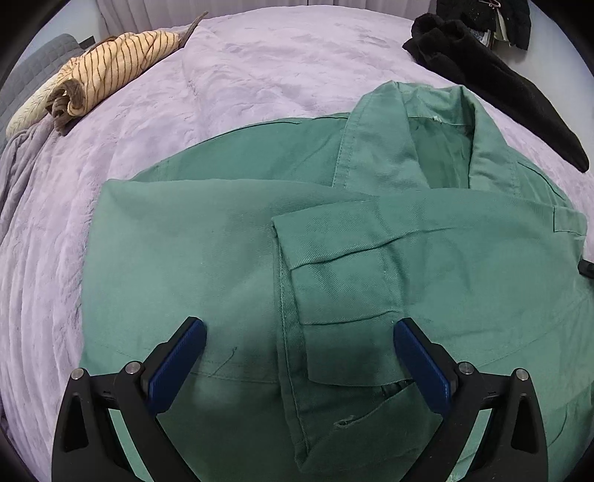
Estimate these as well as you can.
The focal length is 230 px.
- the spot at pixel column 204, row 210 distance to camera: 0.116m
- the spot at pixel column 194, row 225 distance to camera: 0.114m
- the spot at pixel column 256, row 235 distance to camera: 0.113m
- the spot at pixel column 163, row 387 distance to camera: 0.065m
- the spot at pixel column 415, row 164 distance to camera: 0.132m
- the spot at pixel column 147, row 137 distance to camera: 0.168m
